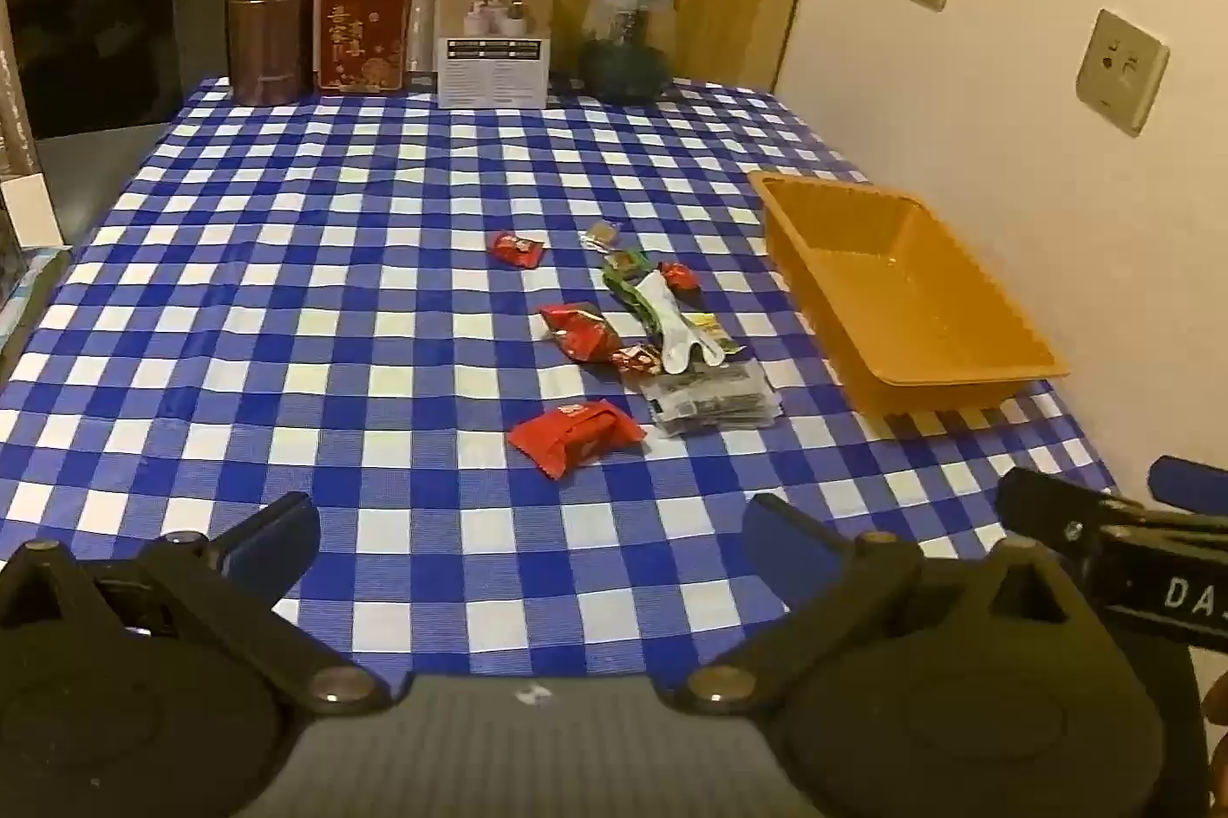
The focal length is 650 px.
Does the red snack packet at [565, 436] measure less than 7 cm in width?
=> Yes.
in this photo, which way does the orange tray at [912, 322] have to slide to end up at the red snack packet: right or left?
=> left
